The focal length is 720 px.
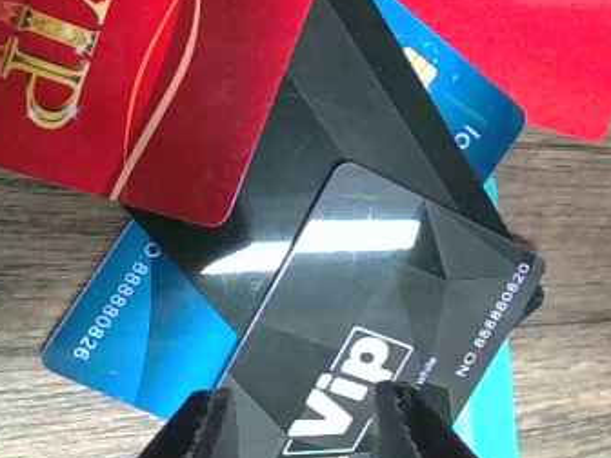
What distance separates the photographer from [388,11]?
12.0 centimetres

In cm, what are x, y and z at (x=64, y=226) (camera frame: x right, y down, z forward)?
(-3.9, -0.1, 11.6)

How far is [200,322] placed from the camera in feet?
0.423

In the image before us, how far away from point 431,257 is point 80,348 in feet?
0.220

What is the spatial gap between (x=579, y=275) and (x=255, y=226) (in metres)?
0.077

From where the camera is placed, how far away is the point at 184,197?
0.391 feet

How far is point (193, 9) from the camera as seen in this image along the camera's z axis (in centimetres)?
10.8

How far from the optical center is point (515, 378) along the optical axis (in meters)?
0.162

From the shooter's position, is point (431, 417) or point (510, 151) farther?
point (510, 151)

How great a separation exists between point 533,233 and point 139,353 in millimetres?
83

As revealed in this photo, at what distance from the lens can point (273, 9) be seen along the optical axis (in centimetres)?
11.3

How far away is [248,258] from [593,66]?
0.256 feet

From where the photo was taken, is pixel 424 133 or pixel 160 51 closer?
pixel 160 51

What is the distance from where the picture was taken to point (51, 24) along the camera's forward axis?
0.337 feet

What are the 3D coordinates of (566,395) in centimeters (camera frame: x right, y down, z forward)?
(6.1, 3.9, 17.0)

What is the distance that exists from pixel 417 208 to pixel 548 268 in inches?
1.50

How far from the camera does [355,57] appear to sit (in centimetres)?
12.1

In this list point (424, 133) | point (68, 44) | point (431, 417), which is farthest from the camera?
point (424, 133)

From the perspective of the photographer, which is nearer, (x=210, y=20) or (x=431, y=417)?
(x=431, y=417)

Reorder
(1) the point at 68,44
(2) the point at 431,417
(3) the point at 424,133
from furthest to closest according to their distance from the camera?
(3) the point at 424,133, (1) the point at 68,44, (2) the point at 431,417

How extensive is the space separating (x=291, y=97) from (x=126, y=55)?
0.028 meters

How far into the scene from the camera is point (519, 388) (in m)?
0.164

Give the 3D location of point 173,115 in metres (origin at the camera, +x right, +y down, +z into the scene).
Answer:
(-0.021, -0.018, 0.113)
